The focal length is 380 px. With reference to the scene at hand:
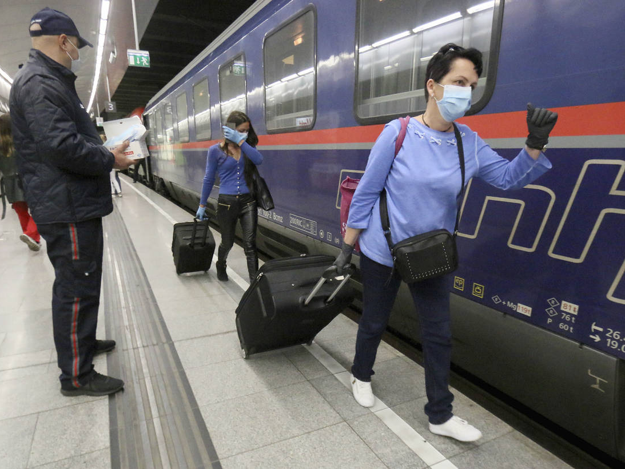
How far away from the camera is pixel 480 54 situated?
5.06 feet

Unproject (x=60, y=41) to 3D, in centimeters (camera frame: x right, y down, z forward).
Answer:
(-131, -100, 197)

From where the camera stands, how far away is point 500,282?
200 centimetres

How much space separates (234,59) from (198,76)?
2.19 m

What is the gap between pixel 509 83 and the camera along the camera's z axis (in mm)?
1892

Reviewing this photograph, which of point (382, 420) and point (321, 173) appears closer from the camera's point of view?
point (382, 420)

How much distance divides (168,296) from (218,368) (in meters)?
1.50

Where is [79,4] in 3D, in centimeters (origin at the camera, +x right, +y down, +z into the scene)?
(-650, -643, 1059)

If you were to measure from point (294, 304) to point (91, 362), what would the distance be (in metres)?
1.25

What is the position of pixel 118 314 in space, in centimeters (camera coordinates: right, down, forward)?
(-170, 70, 332)

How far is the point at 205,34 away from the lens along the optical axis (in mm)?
13945

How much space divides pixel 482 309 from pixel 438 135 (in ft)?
3.40

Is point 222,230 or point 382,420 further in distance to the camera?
point 222,230

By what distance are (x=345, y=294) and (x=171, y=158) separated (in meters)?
9.15

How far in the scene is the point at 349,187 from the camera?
2006mm

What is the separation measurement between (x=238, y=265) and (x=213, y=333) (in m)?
1.74

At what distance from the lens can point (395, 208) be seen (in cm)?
173

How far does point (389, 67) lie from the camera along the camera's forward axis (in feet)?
8.66

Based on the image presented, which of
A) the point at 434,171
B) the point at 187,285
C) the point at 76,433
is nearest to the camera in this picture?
the point at 434,171

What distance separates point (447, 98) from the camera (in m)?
1.56

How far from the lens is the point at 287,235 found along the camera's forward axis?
4260mm

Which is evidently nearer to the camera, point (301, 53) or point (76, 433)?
point (76, 433)

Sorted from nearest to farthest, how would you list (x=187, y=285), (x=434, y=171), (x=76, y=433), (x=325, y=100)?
(x=434, y=171) < (x=76, y=433) < (x=325, y=100) < (x=187, y=285)
